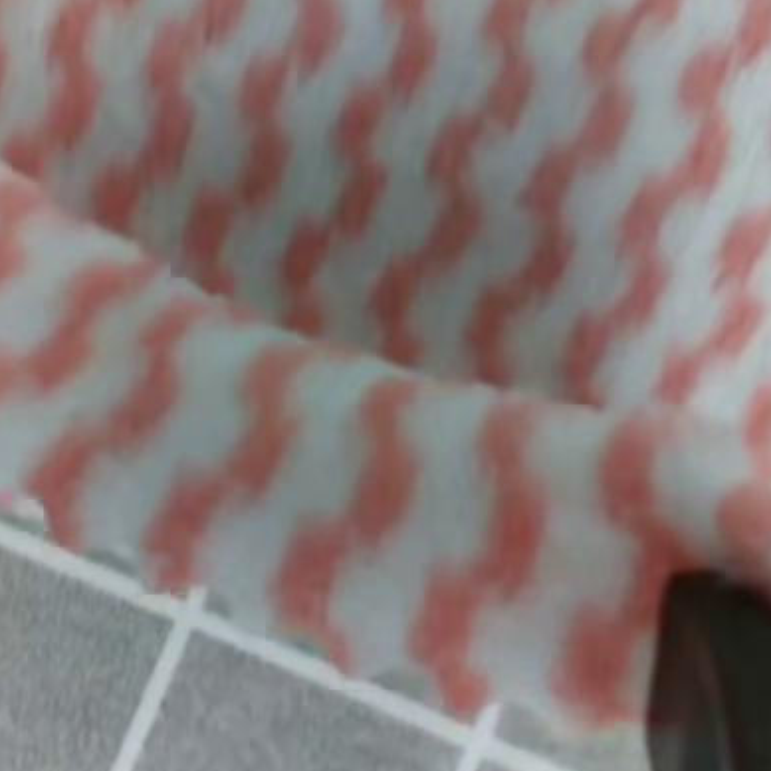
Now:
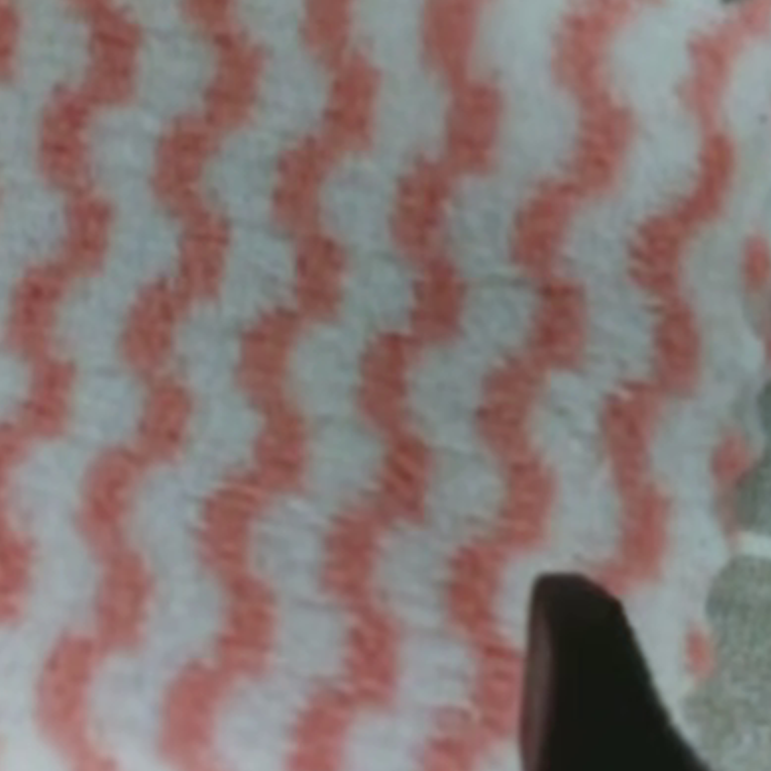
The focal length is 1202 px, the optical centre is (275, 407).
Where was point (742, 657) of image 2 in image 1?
out of view
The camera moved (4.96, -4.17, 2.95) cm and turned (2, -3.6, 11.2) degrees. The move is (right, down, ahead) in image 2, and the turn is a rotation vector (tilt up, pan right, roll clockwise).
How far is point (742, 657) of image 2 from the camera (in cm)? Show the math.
Same point in image 1: out of view, so can't triangulate
Depth by eye ≈ 17.0 cm
